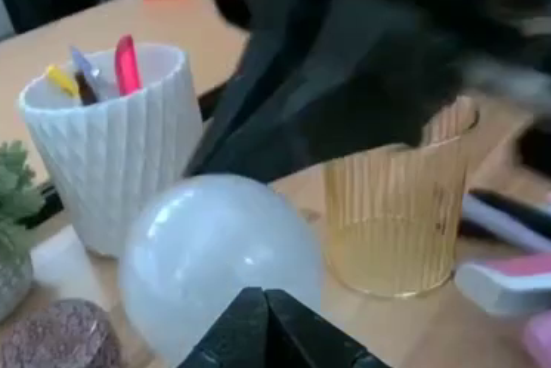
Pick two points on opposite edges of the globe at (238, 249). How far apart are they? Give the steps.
Actual size: about 5.7 cm
Endpoints: (121, 297), (306, 222)
Size in the image = sqrt((306 - 121)^2 + (297 - 222)^2) = 200 px
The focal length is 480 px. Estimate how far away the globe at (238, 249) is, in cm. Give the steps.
Depth = focal length * actual size / size in the image = 480 * 5.7 / 200 = 13.7 cm
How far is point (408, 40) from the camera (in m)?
0.134
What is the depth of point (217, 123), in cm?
16.2
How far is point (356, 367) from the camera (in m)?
0.067
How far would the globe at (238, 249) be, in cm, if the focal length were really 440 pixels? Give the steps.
Depth = focal length * actual size / size in the image = 440 * 5.7 / 200 = 12.5 cm
